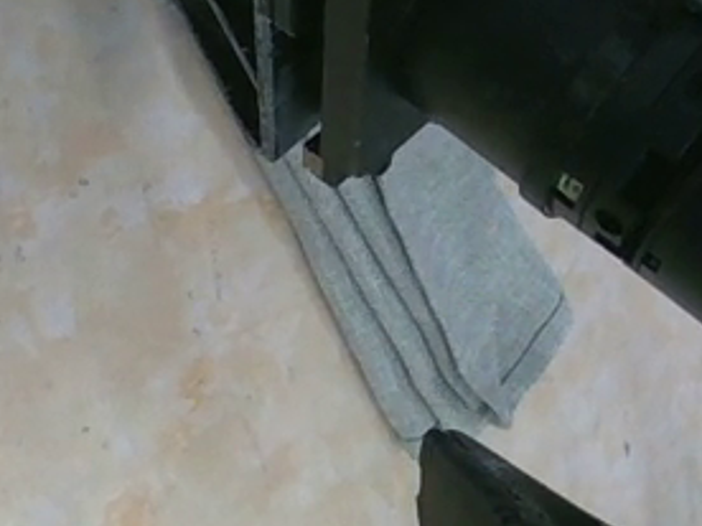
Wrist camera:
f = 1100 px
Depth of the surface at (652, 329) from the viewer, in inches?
21.2 inches.
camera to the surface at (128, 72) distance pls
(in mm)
It's roughly 308 millimetres from the lens.
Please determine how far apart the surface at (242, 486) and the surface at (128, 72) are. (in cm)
Looks like 13.4 centimetres.
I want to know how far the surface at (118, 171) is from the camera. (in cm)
30.6 centimetres from the camera.
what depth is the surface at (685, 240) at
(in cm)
Somewhere near 19.5 centimetres.
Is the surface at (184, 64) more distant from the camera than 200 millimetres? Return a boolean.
true
